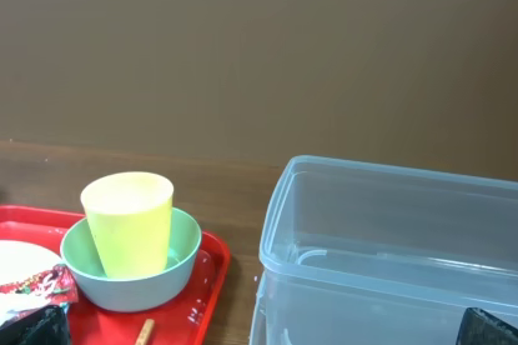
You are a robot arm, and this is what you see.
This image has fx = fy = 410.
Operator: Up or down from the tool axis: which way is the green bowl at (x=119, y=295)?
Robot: Down.
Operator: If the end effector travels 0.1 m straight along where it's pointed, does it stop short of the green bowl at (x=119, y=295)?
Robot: Yes.
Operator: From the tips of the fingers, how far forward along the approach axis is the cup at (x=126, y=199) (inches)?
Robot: 9.0 in.
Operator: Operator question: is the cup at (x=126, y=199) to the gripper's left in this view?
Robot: Yes.
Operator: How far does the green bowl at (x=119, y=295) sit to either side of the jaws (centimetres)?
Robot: Left 11.5 cm.
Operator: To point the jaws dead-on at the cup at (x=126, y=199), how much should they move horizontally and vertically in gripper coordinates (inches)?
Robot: Left 4.6 in and down 3.4 in.
